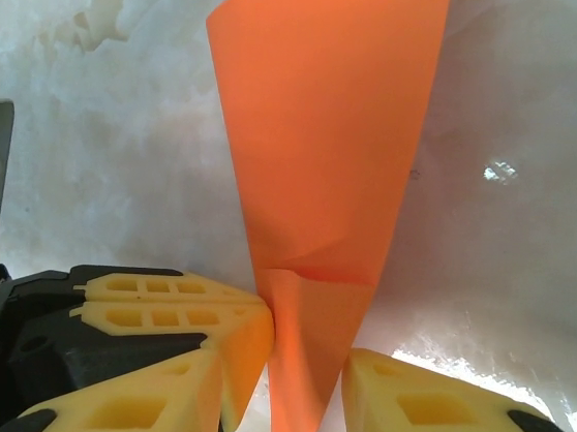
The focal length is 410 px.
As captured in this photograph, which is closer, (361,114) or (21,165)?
(361,114)

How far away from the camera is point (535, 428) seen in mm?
59

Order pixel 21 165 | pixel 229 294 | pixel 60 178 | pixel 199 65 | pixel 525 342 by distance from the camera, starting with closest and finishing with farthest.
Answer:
pixel 525 342, pixel 229 294, pixel 199 65, pixel 60 178, pixel 21 165

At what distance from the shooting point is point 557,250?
0.338 ft

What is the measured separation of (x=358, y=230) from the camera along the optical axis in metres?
0.126

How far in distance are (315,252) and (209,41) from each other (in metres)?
0.093

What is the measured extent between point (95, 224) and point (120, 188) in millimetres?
29

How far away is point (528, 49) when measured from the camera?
4.04 inches

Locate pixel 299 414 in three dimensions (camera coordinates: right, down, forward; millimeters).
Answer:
(3, 61, 124)

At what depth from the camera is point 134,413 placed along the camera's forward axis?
0.232ft

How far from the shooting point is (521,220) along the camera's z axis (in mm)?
107

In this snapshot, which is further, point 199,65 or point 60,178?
point 60,178

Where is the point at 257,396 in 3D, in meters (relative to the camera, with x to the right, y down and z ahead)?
(-0.012, 0.072, 0.162)

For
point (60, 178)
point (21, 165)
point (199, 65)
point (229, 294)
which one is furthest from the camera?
point (21, 165)

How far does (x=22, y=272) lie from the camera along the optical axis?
258mm

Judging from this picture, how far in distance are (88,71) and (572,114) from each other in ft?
0.670

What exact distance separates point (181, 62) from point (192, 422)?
14.3cm

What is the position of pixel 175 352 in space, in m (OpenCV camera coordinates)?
(-0.030, 0.036, 0.107)

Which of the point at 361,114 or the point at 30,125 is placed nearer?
the point at 361,114

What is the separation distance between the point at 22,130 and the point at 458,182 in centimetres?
24.9

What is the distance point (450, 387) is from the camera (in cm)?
7.1

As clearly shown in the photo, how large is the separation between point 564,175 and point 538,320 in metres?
0.038

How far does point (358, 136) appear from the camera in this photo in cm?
12.3
